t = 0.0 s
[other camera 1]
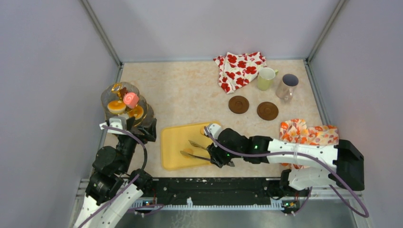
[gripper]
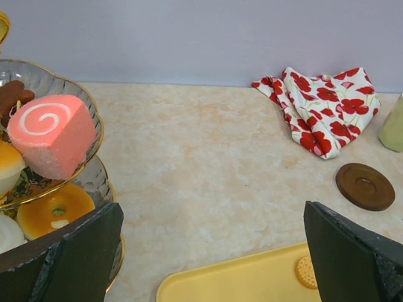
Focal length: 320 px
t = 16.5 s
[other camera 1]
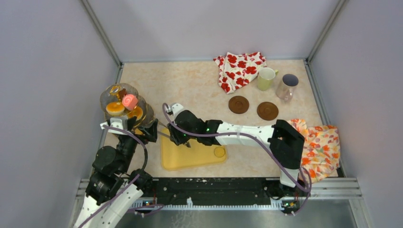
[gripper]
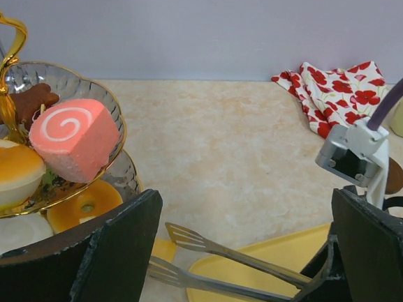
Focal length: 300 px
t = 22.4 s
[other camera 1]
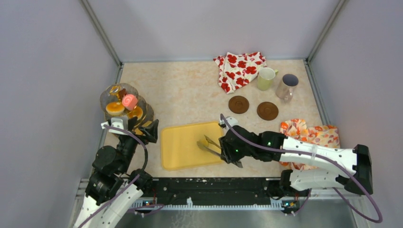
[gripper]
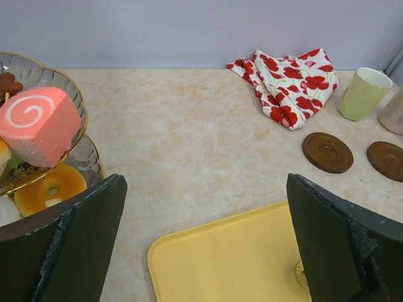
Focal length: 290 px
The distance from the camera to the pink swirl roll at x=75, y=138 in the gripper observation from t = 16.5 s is 210 mm.
